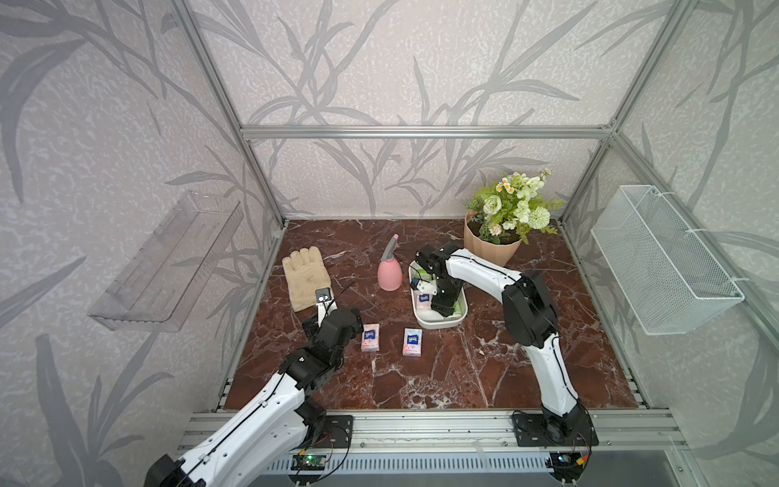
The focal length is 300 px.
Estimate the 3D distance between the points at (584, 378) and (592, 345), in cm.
11.0
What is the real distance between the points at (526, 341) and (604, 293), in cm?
65.7
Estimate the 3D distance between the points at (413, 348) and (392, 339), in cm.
7.9
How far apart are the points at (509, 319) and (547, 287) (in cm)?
51.9
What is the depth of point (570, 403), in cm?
64.1
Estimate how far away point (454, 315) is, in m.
0.93
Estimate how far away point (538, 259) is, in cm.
110.5
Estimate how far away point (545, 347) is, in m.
0.59
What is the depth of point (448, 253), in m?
0.73
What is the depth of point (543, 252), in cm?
112.6
